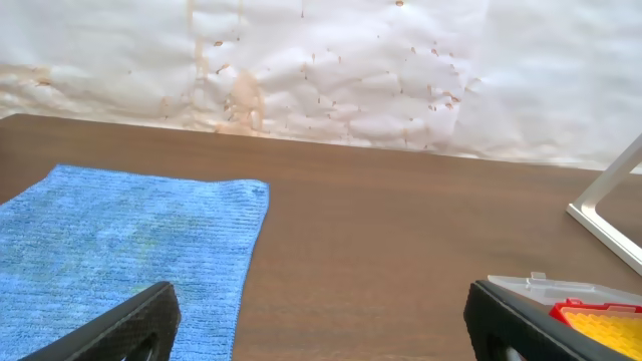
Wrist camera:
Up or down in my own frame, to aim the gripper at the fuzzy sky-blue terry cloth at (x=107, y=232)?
Down

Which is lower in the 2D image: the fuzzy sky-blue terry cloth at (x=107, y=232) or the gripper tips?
The gripper tips

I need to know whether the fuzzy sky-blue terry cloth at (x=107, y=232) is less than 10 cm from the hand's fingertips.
No

